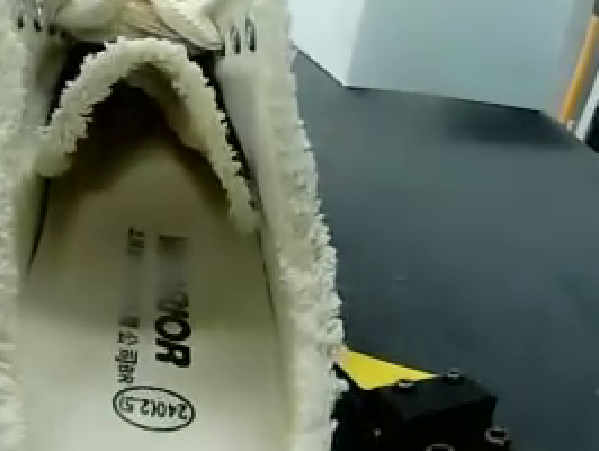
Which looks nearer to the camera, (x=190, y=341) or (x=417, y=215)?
(x=190, y=341)

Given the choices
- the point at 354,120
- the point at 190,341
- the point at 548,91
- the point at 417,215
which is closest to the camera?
the point at 190,341

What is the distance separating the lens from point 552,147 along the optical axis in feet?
1.317

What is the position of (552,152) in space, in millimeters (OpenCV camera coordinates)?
(240, -58, 391)

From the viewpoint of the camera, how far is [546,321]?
198mm

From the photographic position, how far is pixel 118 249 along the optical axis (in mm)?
123

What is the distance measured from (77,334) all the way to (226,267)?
4.5cm

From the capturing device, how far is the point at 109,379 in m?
0.091

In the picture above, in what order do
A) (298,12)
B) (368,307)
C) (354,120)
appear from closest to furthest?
(368,307) → (354,120) → (298,12)

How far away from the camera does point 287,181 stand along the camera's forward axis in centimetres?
10.1

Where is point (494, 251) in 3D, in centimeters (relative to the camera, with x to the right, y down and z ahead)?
(10.3, 1.5, 23.3)

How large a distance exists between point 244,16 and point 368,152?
0.559ft

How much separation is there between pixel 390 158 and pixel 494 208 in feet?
0.233

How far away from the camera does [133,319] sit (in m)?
0.107

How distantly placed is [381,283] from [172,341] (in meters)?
0.105

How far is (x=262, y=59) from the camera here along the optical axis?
11.0cm

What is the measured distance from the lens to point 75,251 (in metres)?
0.118

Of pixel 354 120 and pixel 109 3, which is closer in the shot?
pixel 109 3

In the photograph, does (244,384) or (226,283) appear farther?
(226,283)

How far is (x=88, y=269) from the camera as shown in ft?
0.376

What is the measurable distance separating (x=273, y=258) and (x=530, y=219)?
0.744 feet

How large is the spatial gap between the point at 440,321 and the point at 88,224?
134 mm

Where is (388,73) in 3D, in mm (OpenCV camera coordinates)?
(78, -121, 375)
